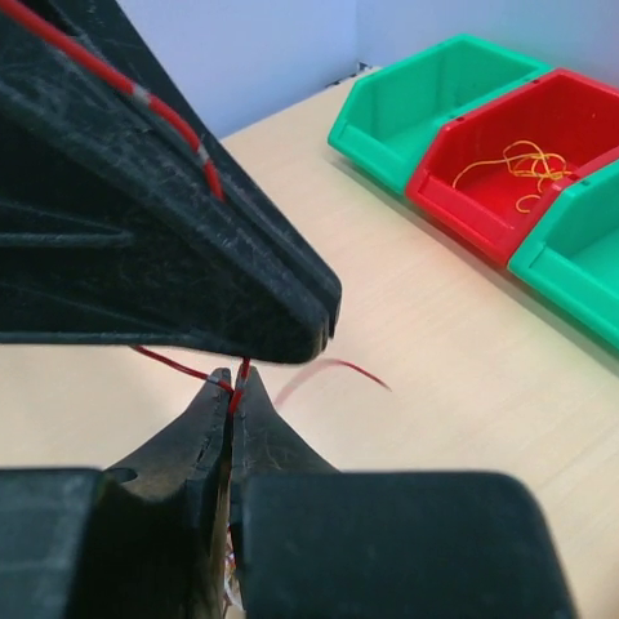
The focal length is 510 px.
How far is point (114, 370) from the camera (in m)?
0.418
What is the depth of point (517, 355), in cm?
36.5
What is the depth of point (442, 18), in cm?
58.4
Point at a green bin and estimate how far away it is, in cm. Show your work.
Pixel: (390, 119)
Edges: (352, 160), (490, 44)
Apparent size = √((490 - 352)² + (160 - 44)²) = 180 px
Actual size ≈ 18.9 cm
Depth = focal length · actual size / apparent size = 510 · 18.9 / 180 = 53.5 cm
